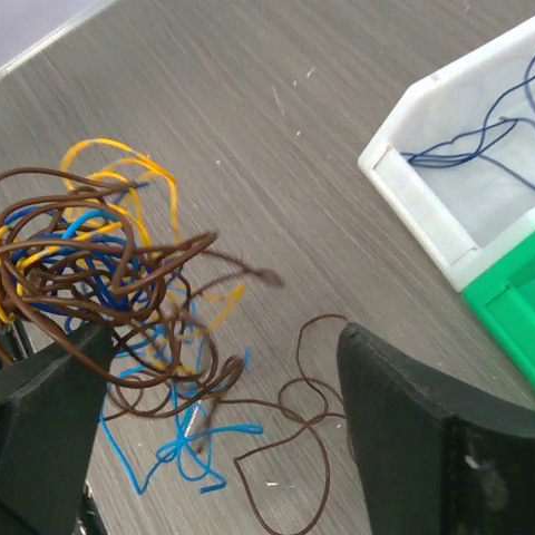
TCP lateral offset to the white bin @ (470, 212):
right 0.178 m
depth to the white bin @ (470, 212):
0.348 m
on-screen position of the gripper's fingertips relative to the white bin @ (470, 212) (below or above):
below
